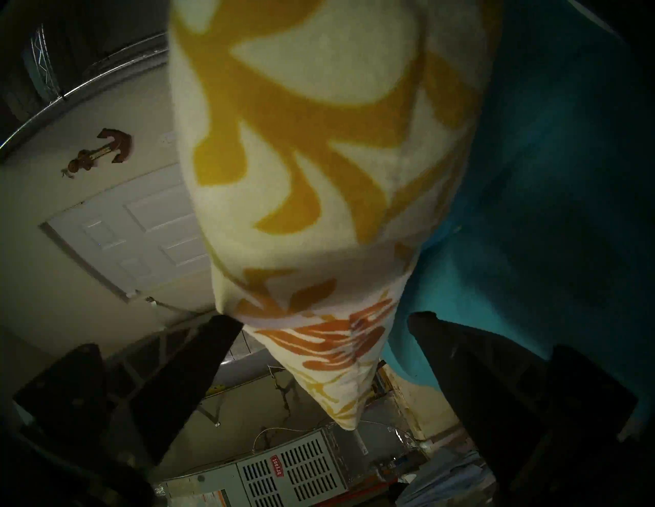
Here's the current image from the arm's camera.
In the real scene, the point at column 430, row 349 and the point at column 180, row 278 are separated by 6 ft, point to point.
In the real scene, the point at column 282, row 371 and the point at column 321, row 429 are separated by 2 ft, point to point.
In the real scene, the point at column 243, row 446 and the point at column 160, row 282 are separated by 5 ft, point to point.
